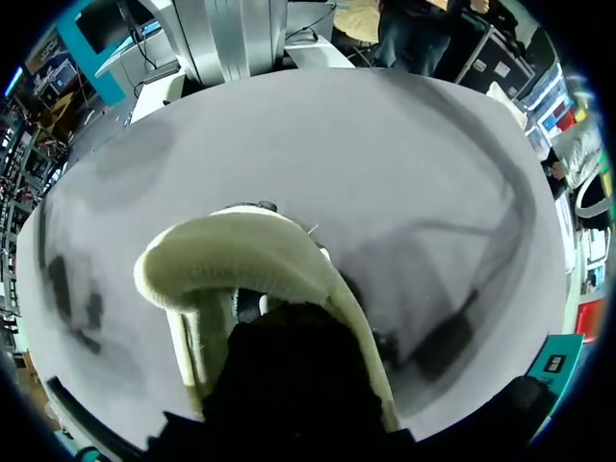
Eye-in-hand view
**distance point (414, 202) and point (176, 191)
Answer in mm. Return JSON.**
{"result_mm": 222}

**Work out which of point (461, 142) and point (257, 190) is closer to the camera. Return JSON.**
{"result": "point (257, 190)"}

**Estimate the camera's range to point (131, 261). Answer in mm. Return JSON.**
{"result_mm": 143}

**Compute the depth of point (414, 202) in camera coordinates. Answer in mm. Return JSON.**
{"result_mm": 170}

**Compare the depth of point (193, 139) and point (409, 378). Which is farther? Return JSON.**
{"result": "point (193, 139)"}

